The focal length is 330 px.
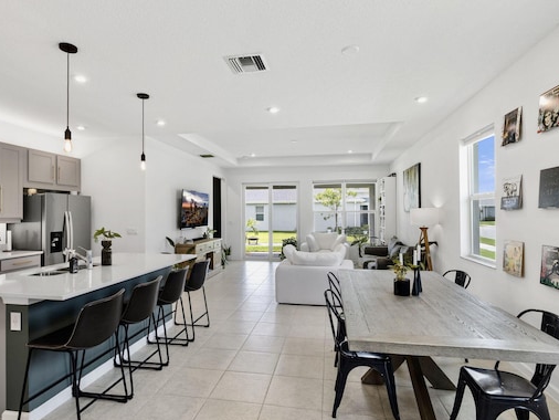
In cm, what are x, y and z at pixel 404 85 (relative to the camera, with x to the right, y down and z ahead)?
(131, -131, 351)

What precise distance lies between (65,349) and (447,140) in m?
4.93

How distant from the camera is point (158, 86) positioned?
346cm

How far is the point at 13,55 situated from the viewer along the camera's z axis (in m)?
2.71

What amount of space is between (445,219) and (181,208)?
16.2 ft

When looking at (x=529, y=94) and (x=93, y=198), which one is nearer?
(x=529, y=94)

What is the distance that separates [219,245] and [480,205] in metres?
5.81

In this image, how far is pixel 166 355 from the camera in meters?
3.33

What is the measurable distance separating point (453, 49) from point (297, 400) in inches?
121

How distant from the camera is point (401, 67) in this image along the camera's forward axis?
309cm

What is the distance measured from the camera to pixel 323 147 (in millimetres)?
7876

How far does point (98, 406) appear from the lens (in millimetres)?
2410

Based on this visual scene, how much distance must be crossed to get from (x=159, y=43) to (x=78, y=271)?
210 centimetres

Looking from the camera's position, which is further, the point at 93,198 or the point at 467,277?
the point at 93,198

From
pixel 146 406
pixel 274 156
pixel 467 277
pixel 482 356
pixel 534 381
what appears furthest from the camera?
pixel 274 156

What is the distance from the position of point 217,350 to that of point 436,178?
4.06 meters

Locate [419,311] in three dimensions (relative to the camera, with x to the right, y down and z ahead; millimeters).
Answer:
(962, 701, 2305)

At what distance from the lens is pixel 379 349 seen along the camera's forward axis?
1.76 m

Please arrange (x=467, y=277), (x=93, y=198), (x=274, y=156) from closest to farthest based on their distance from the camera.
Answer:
(x=467, y=277), (x=93, y=198), (x=274, y=156)

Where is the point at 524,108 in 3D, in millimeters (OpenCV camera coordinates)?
(2105, -871, 2912)

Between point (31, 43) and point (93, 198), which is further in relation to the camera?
point (93, 198)

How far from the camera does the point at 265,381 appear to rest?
2.80 metres

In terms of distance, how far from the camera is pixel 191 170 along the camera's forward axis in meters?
7.73
